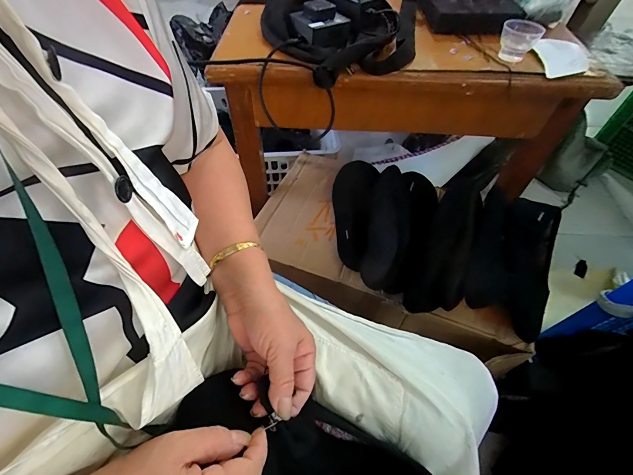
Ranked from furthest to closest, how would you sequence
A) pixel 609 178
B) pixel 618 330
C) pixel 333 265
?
pixel 609 178
pixel 618 330
pixel 333 265

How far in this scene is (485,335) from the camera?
566 millimetres

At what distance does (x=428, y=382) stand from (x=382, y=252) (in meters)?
0.23

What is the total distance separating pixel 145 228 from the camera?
0.20m

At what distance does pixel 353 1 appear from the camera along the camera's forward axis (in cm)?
52.4

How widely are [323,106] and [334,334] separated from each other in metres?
0.36

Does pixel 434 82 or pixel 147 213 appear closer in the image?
pixel 147 213

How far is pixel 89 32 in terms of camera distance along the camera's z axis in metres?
0.17

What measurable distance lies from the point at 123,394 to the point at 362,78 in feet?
1.58

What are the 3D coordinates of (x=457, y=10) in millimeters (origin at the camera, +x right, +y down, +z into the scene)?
(239, -386, 549)

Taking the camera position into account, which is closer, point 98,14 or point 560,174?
point 98,14

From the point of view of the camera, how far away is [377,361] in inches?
14.05

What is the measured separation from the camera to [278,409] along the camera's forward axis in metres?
0.28

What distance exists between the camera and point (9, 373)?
16.4cm

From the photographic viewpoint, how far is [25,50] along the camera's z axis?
140 millimetres

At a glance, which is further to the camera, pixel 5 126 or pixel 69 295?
pixel 69 295

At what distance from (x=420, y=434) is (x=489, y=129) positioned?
488mm

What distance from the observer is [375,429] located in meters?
0.34

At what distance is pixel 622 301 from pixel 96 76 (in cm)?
82.8

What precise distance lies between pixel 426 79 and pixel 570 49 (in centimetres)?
24.3

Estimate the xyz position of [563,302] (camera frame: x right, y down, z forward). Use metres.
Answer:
(0.678, 0.178, 0.902)

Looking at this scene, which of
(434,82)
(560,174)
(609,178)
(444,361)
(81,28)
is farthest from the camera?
(609,178)

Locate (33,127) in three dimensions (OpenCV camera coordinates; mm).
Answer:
(-136, -53, 152)
